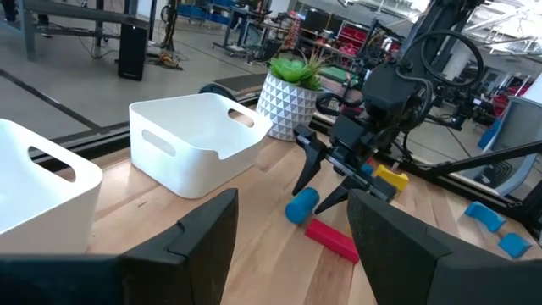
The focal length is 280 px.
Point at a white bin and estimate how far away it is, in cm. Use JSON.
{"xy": [195, 148], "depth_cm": 31.5}
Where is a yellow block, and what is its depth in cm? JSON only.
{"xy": [398, 178], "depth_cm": 57.7}
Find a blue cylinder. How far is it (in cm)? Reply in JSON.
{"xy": [301, 204], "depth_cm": 38.0}
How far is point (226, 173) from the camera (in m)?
0.387
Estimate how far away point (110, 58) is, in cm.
349.2
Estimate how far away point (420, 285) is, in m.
0.065
